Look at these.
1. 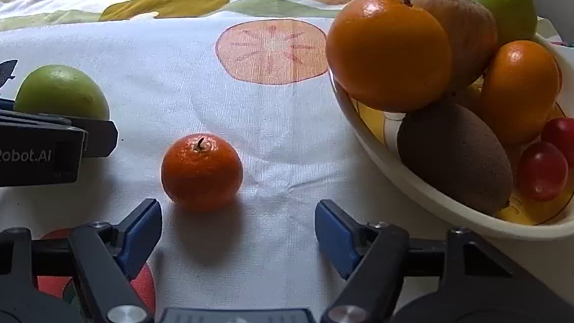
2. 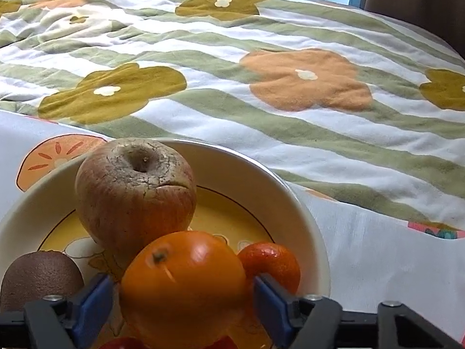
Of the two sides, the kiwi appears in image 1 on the right.
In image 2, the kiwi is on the left.
